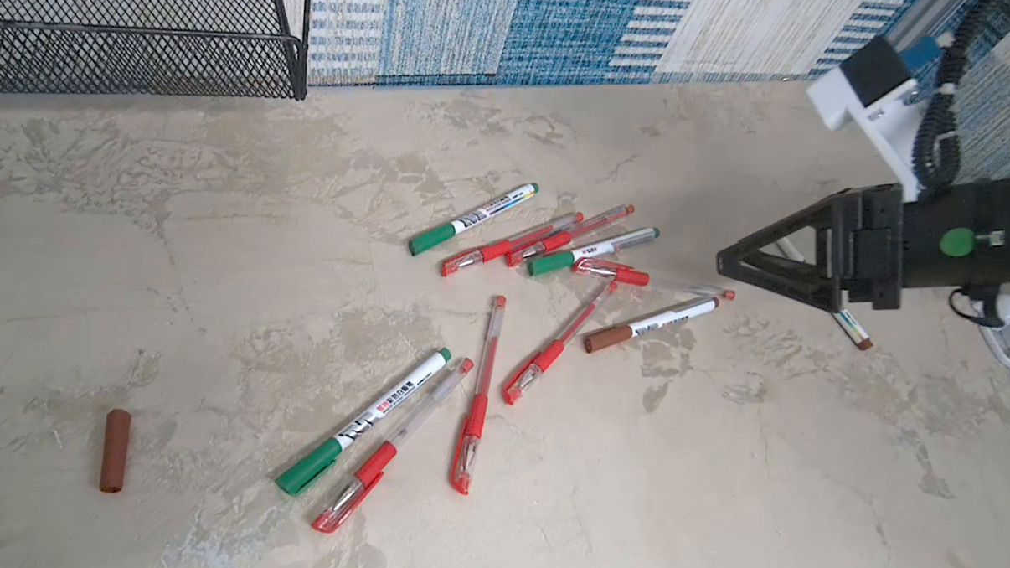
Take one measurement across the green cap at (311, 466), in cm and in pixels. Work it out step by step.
True size ~ 4.0 cm
Edges: (283, 489), (340, 445)
Apparent size = sqrt((340 - 283)**2 + (489 - 445)**2) = 72 px
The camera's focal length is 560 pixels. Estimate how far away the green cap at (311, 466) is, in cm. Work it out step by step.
Distance = focal length * true size / apparent size = 560 * 4.0 / 72 = 31.1 cm
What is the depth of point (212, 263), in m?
0.39
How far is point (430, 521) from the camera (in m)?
0.34
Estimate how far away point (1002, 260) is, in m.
0.31
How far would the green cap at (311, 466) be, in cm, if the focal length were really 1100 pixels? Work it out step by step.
Distance = focal length * true size / apparent size = 1100 * 4.0 / 72 = 61.1 cm
